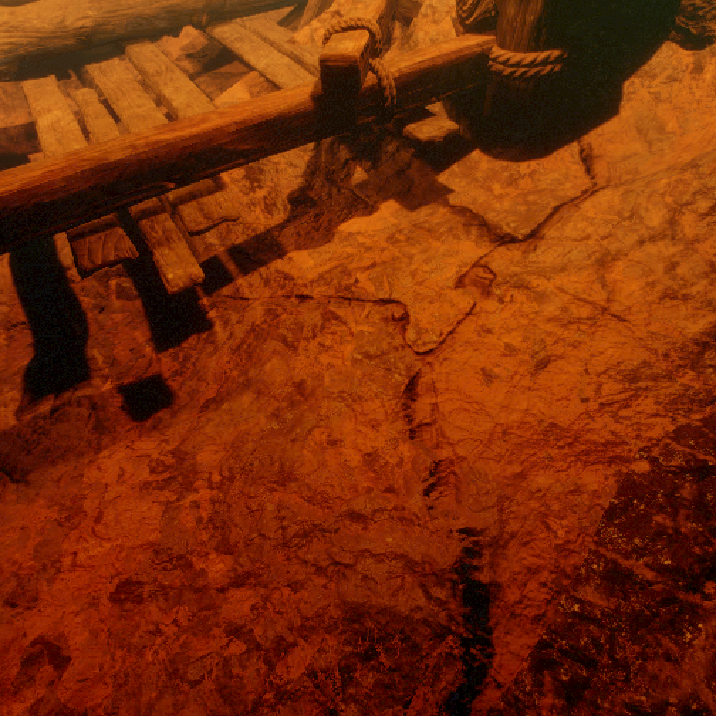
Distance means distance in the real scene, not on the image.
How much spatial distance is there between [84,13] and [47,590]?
4.19 m

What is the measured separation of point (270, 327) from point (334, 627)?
4.96 ft

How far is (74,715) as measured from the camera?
0.98 meters

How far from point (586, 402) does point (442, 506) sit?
27.2 inches

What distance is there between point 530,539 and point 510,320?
39.1 inches

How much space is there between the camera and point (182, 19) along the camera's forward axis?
3.96m

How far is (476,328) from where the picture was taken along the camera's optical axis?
6.67 feet

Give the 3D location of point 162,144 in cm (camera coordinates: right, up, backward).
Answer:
(-86, 93, -208)

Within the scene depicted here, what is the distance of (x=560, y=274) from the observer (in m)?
2.06

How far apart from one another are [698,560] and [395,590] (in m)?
0.81

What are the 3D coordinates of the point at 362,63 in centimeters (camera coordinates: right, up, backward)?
(2, 135, -224)

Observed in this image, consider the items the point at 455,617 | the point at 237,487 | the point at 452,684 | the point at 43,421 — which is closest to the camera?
the point at 452,684

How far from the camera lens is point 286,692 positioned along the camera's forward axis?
3.39ft

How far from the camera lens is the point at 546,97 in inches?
103

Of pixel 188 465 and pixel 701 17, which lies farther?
pixel 701 17

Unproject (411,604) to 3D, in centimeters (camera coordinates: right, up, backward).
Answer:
(14, -67, -118)

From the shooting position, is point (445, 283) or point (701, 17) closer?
point (445, 283)

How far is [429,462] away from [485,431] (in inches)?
9.9

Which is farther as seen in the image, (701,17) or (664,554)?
(701,17)

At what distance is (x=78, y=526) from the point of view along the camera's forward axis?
1506 mm

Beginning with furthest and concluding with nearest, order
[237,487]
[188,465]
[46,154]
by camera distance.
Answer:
[46,154] → [188,465] → [237,487]

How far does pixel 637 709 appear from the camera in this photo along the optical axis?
96 centimetres

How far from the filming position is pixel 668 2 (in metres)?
2.56
